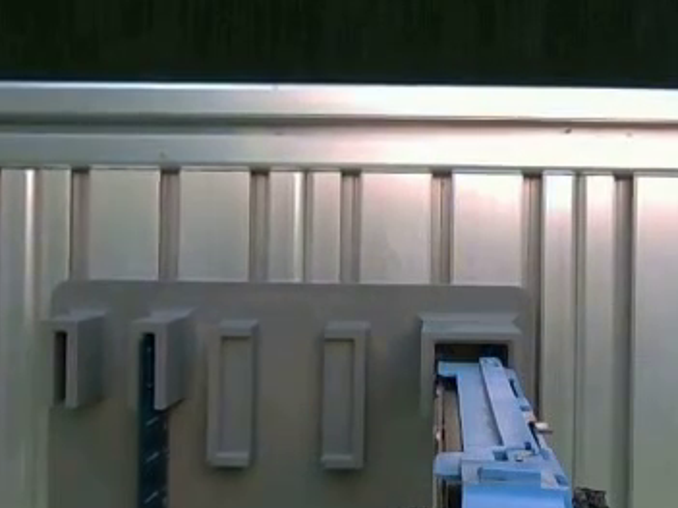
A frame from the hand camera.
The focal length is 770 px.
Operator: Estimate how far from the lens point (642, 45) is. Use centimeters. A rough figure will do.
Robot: About 108 cm from the camera.
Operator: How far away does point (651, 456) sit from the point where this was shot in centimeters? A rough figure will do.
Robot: I'd say 32 cm.
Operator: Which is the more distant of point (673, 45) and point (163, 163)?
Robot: Point (673, 45) is the more distant one.
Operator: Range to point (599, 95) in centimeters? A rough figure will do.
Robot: The depth is 32 cm.
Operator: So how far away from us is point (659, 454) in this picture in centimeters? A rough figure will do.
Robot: Point (659, 454) sits about 32 cm away.
